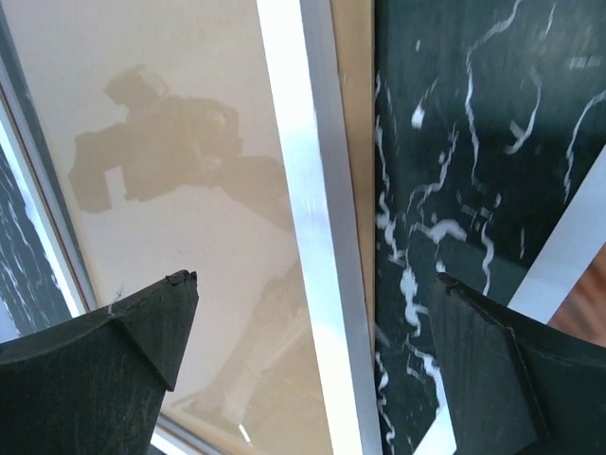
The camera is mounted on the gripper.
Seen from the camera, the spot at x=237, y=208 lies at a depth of 23.7 cm.
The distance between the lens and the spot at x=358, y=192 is 18.4 cm.
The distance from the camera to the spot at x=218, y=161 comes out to 23.2 cm.
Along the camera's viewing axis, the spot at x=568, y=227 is 13.8 cm out.
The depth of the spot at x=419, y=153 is 16.3 cm.
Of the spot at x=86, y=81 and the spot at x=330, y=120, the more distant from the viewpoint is the spot at x=86, y=81.
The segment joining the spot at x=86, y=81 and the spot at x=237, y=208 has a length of 14.4 cm.
